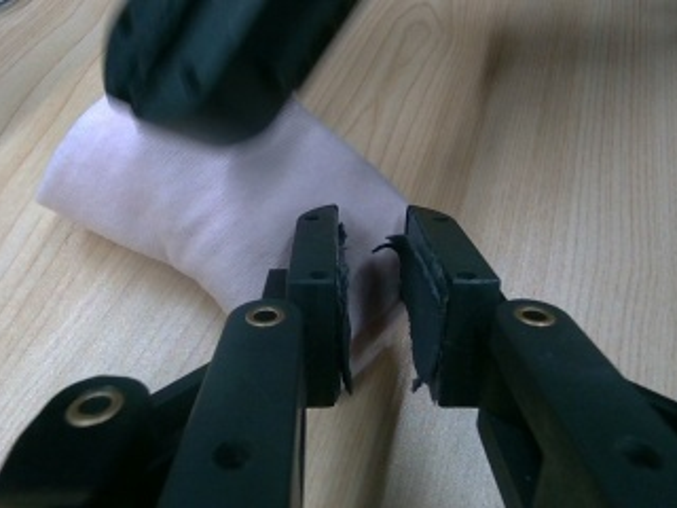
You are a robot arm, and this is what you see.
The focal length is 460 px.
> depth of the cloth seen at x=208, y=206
Looks like 108 mm.
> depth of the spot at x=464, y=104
Looks like 163 mm.
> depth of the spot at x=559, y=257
Looks like 131 mm.
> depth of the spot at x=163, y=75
Looks like 69 mm.
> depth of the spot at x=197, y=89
Looks like 67 mm.
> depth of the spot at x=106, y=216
Looks like 116 mm.
